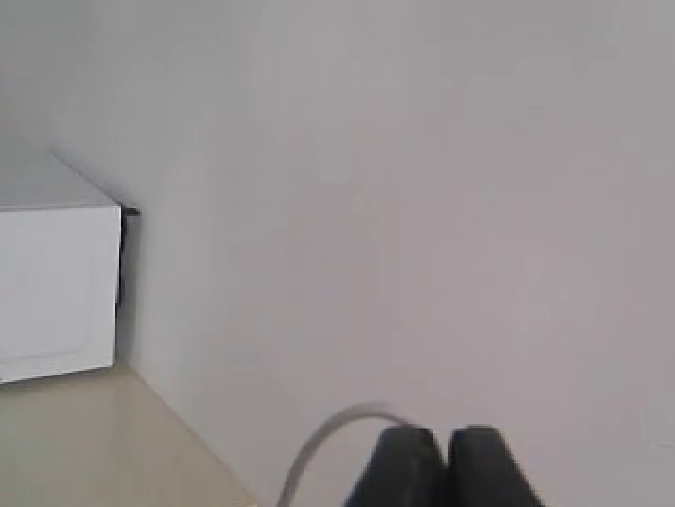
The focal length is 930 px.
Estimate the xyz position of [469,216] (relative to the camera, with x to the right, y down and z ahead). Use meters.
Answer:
(0.108, -0.030, 0.756)

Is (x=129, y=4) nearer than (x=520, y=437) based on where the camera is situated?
No

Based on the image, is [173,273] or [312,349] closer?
[312,349]

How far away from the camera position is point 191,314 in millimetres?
1233

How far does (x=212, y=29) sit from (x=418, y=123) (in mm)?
394

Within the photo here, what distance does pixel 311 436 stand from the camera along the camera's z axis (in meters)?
1.01

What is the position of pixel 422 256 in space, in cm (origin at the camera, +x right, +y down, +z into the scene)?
(7.5, 0.3, 81.5)

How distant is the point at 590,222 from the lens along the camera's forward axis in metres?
0.65

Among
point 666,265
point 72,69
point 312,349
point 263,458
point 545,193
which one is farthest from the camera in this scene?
point 72,69

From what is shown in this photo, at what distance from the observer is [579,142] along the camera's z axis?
646mm

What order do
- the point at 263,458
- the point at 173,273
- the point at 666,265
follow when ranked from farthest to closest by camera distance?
the point at 173,273
the point at 263,458
the point at 666,265

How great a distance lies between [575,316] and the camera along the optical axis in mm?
669

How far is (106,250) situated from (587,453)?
2.818 feet

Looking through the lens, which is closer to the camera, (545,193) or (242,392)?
(545,193)

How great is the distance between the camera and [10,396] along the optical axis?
4.312 feet

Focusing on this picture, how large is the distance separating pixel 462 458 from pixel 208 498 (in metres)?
1.07

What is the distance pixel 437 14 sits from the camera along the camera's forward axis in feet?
2.50

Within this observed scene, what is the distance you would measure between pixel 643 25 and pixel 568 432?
0.30m

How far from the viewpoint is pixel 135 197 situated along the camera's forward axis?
1.34 metres

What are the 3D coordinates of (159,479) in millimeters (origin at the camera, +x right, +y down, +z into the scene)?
(-210, 270, 1157)

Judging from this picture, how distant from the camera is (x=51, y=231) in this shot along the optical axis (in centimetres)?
130.5

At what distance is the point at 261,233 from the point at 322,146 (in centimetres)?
16.7

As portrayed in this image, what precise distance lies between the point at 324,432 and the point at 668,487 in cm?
43.1
